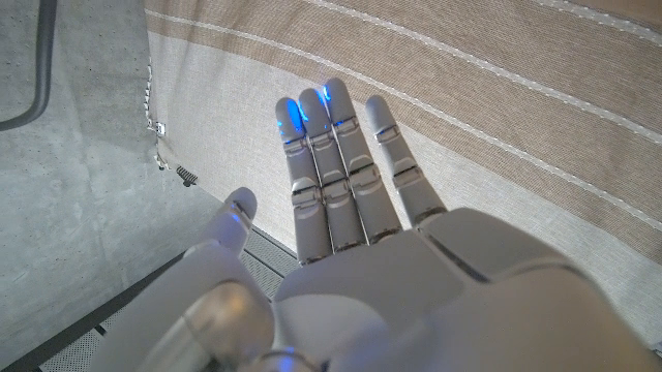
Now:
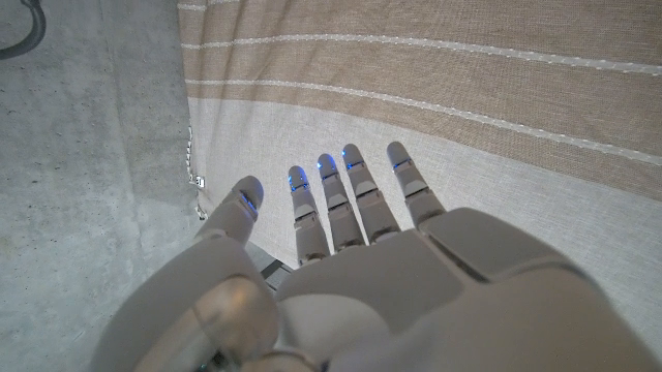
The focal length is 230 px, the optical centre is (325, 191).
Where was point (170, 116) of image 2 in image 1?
[125, 49]
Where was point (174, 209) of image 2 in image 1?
[129, 155]
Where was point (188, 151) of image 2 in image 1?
[147, 93]
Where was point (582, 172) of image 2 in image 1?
[503, 170]
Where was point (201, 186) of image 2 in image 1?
[161, 134]
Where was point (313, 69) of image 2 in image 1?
[293, 31]
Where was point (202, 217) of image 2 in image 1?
[162, 166]
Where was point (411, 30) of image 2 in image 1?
[391, 14]
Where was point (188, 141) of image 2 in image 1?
[147, 81]
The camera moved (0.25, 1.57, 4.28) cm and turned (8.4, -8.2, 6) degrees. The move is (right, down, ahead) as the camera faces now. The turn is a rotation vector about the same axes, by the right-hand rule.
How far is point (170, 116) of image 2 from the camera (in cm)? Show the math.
Match in image 1: (125, 49)
Lens distortion: small, but non-square pixels can throw off triangulation
Estimated depth ≈ 91.0 cm
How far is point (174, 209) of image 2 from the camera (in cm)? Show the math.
Match in image 1: (129, 155)
Lens distortion: small
Corrected for the turn = (129, 155) rotated by (-8.4, 8.2, -6) degrees = (180, 208)
Parallax in x = 180 - 174 = 6 px, too small to triangulate
Estimated depth ≈ 104.0 cm
